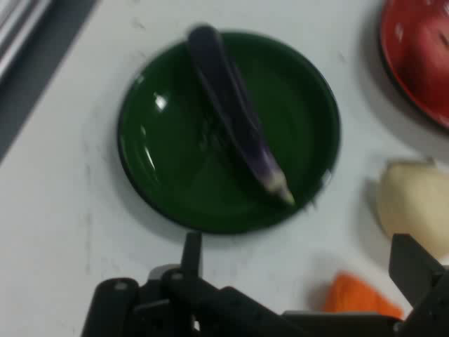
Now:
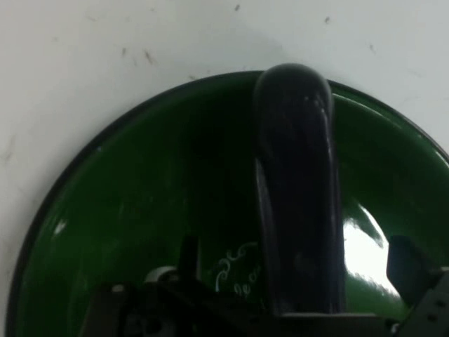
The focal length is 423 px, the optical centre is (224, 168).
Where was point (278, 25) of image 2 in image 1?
[197, 21]
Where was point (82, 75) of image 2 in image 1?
[115, 70]
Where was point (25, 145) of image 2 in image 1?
[100, 104]
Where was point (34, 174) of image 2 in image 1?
[107, 114]
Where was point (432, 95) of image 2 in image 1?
[281, 26]
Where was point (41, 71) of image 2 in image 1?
[97, 74]
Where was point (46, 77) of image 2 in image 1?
[100, 75]
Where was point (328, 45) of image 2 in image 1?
[224, 22]
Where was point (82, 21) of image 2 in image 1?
[108, 49]
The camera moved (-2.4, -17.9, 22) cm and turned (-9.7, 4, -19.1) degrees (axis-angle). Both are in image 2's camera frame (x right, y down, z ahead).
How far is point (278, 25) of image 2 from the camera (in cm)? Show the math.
Match in image 1: (197, 21)
Lens distortion: small
Without the rotation = (197, 21) rotated by (9.7, -4, 19.1) degrees = (231, -70)
Disparity in y = -70 - 25 = -95 px
Pixels from centre = -70 - 168 = -238 px
Depth = (focal length * move down - pixels from centre * move ahead) / disparity = (423 * (-17.9) - (-238) * 22) / (-95) = (-7571.7 - (-5236)) / (-95) = -2335.7 / (-95) = 24.6 cm
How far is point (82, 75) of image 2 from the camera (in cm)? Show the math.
Match in image 1: (115, 70)
Lens distortion: small
Without the rotation = (115, 70) rotated by (9.7, -4, 19.1) degrees = (129, -50)
Disparity in y = -50 - 75 = -125 px
Pixels from centre = -50 - 168 = -218 px
Depth = (focal length * move down - pixels from centre * move ahead) / disparity = (423 * (-17.9) - (-218) * 22) / (-125) = (-7571.7 - (-4796)) / (-125) = -2775.7 / (-125) = 22.2 cm
